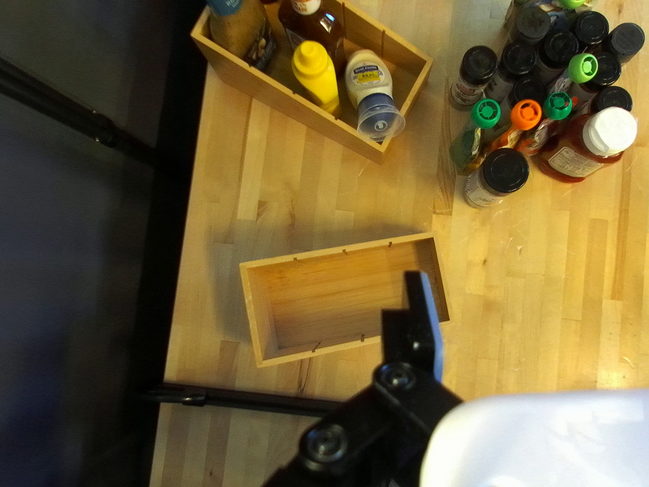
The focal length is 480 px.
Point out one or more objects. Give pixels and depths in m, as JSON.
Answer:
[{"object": "bin", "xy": [339, 251], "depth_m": 0.594}]

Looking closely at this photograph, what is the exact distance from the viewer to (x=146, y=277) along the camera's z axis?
89.4 centimetres

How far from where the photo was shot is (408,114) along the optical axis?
0.66 m

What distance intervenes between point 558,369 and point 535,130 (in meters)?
0.33

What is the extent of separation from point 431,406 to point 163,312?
0.93 m

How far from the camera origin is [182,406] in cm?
68.5

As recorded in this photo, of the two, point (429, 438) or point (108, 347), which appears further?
point (108, 347)

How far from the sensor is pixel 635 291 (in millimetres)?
640

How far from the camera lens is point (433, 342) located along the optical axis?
0.11m

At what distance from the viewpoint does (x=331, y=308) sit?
0.67 meters

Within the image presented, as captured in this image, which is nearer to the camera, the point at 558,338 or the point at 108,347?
the point at 558,338

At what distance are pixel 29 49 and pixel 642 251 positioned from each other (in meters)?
0.86

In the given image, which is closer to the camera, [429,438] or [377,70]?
[429,438]

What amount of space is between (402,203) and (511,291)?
0.660ft

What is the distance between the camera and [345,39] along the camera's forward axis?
702 millimetres

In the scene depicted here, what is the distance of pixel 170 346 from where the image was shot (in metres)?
0.69

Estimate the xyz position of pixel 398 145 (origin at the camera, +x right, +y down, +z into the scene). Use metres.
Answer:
(0.109, -0.143, 0.690)

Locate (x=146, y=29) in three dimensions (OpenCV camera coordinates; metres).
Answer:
(-0.303, -0.367, 0.851)
